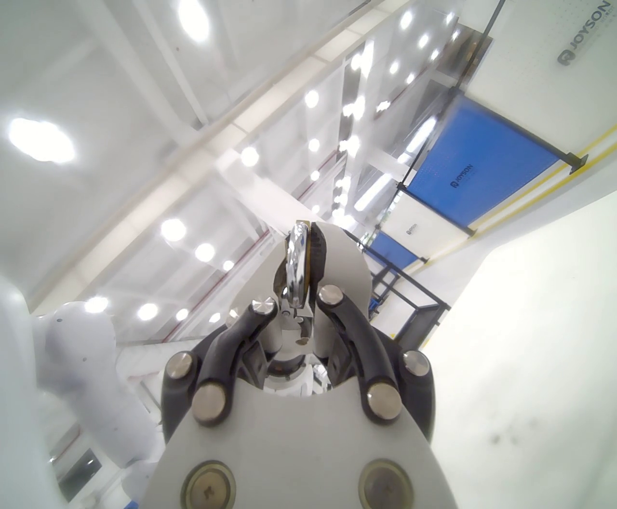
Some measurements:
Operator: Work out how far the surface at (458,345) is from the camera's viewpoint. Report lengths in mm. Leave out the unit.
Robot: 441
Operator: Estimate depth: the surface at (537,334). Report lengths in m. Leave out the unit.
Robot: 0.282
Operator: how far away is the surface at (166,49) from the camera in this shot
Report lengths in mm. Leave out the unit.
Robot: 2172
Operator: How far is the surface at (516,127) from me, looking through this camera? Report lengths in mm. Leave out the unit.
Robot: 1716
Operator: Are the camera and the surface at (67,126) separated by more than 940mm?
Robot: yes
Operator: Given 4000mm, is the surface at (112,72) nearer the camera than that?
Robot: yes
